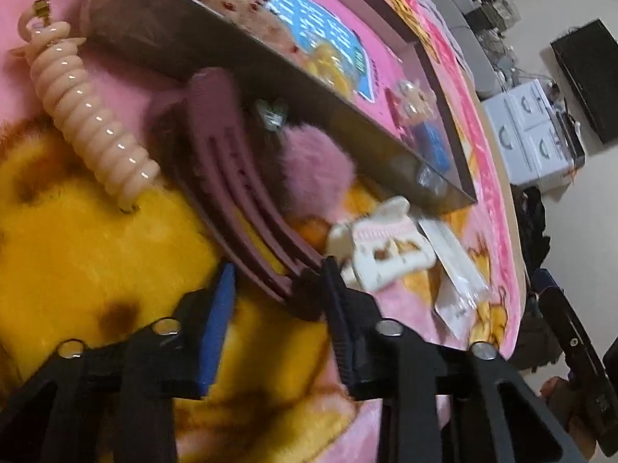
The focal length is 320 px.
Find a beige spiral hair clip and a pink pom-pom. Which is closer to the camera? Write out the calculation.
Beige spiral hair clip: pixel (108, 148), depth ≈ 8.1 cm
Pink pom-pom: pixel (320, 174), depth ≈ 12.9 cm
Comparison: 8.1 < 12.9
Closer: beige spiral hair clip
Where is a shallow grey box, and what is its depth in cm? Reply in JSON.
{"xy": [131, 10], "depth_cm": 9.1}
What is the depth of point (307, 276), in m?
0.12
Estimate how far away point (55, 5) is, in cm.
9.5
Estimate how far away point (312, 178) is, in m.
0.13
